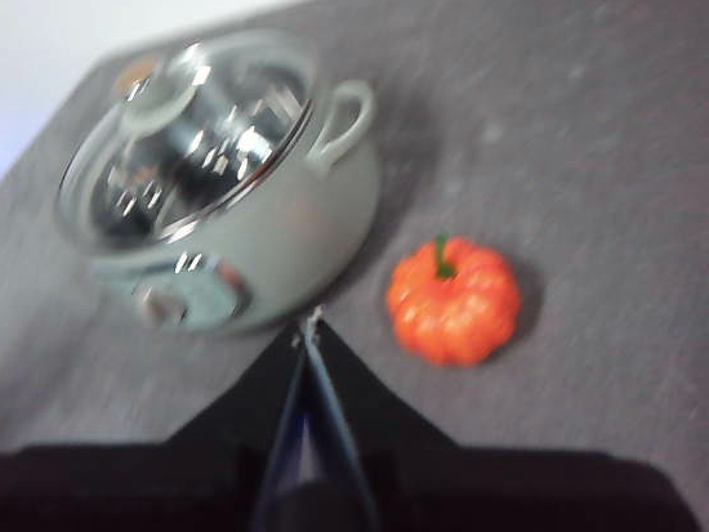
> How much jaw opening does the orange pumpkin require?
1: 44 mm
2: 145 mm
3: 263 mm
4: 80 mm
4
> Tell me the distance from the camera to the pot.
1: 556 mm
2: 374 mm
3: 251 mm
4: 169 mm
1
